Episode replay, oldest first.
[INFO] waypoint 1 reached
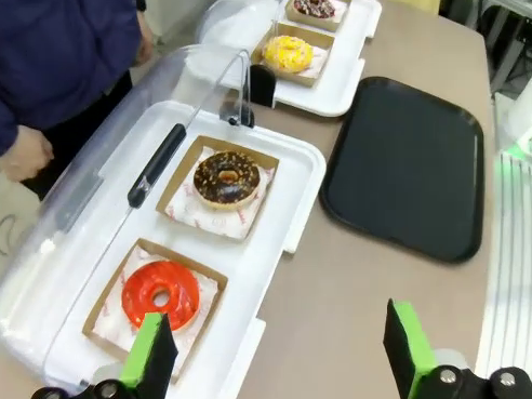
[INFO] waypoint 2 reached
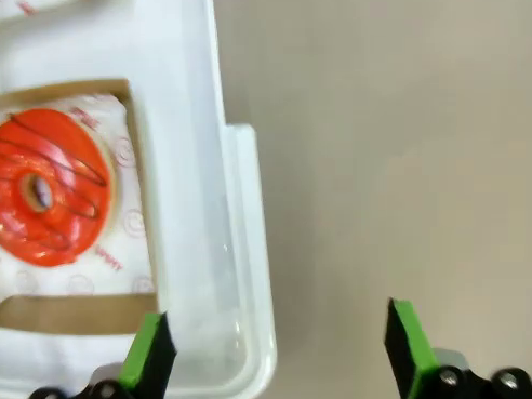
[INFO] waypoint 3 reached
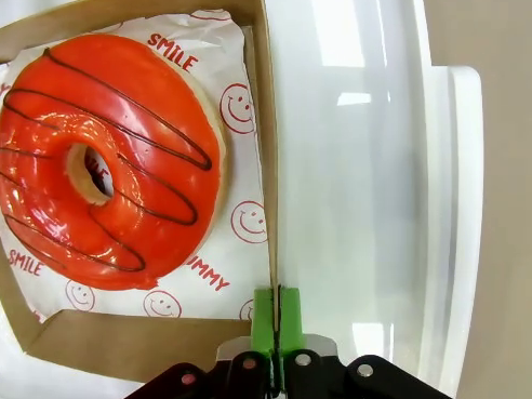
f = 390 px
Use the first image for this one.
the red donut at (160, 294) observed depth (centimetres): 45.5
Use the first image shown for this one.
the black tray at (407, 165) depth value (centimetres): 62.0
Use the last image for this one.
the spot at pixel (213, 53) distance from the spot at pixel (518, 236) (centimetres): 14.2
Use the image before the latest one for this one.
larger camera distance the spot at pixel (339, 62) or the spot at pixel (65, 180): spot at pixel (339, 62)
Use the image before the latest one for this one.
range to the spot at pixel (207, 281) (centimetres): 24.2
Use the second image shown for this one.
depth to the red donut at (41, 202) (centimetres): 20.6
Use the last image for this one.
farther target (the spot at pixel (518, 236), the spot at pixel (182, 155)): spot at pixel (518, 236)
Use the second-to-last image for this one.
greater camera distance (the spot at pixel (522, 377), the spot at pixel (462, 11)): spot at pixel (462, 11)
